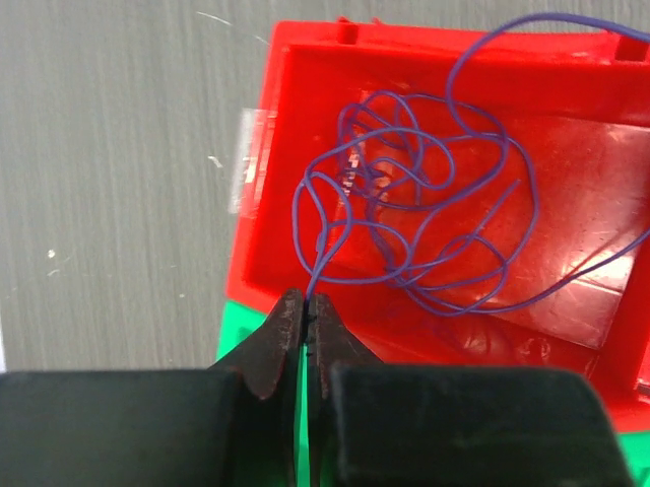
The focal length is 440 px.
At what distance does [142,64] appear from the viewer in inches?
12.39

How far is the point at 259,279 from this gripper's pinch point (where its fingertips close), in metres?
0.051

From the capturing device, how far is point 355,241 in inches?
9.55

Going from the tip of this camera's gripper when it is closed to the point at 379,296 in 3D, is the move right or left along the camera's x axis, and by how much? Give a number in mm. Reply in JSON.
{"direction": "right", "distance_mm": 35}

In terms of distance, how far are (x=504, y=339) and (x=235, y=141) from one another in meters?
0.196

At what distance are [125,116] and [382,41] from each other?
245mm

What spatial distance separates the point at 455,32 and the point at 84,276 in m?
0.349

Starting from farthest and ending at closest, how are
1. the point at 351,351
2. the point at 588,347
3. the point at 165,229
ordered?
1. the point at 165,229
2. the point at 588,347
3. the point at 351,351

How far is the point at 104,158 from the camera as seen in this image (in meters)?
0.344

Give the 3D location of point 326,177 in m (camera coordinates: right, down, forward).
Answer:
(0.001, -0.033, 0.216)

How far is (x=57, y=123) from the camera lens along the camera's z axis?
367 millimetres

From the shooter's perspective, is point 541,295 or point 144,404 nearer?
point 144,404

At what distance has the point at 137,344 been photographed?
1.138ft

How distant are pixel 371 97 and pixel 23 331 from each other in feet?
1.367

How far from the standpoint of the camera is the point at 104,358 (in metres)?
0.369

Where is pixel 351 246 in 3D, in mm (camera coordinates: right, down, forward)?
(15, 1, 244)

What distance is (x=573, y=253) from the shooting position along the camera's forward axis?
0.653 feet

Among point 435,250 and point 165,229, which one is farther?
point 165,229

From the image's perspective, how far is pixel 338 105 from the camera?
204 mm

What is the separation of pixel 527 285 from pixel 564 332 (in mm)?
26

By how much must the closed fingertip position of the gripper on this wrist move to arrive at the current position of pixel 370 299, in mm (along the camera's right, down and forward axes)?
(30, 10, 72)

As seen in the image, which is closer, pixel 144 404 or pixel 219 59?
pixel 144 404

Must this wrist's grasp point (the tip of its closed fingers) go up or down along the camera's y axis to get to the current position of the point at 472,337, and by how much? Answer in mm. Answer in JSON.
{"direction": "down", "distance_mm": 24}

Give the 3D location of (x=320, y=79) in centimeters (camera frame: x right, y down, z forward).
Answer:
(-0.2, -7.0, 18.8)

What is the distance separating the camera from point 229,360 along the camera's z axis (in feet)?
0.285

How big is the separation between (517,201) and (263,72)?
165mm

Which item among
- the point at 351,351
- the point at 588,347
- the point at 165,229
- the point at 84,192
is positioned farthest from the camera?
the point at 84,192
